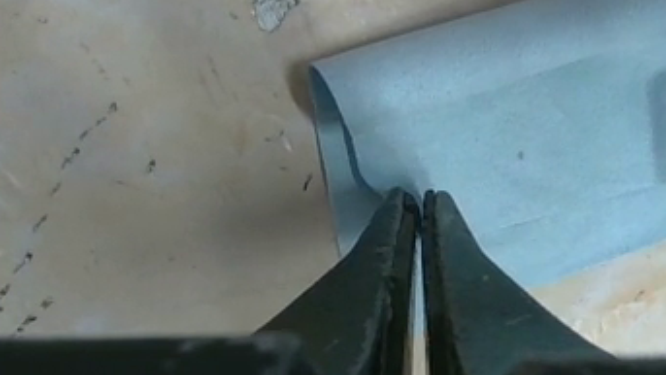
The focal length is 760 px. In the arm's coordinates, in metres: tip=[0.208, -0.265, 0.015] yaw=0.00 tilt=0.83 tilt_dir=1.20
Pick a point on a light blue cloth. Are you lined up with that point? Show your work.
Light blue cloth: pixel (606, 117)
Going straight down, the gripper lands at: (410, 205)
Gap right in the image ≈ 0.043 m
Gap up in the image ≈ 0.017 m
Image right, in the arm's axes = (cos(yaw), sin(yaw)) = (cos(0.00), sin(0.00)) = (1.000, 0.000)
Image up, in the arm's axes = (-sin(yaw), cos(yaw)) = (0.000, 1.000)
Move = gap right × image right + gap up × image up = 0.043 × (1.000, 0.000) + 0.017 × (0.000, 1.000) = (0.043, 0.017) m
Target = tip + move = (0.208, -0.265) + (0.043, 0.017) = (0.251, -0.248) m
Distance to move = √(0.043² + 0.017²) = 0.046 m
Lined up (within 0.02 m)? 0.046 ≥ 0.02, so no
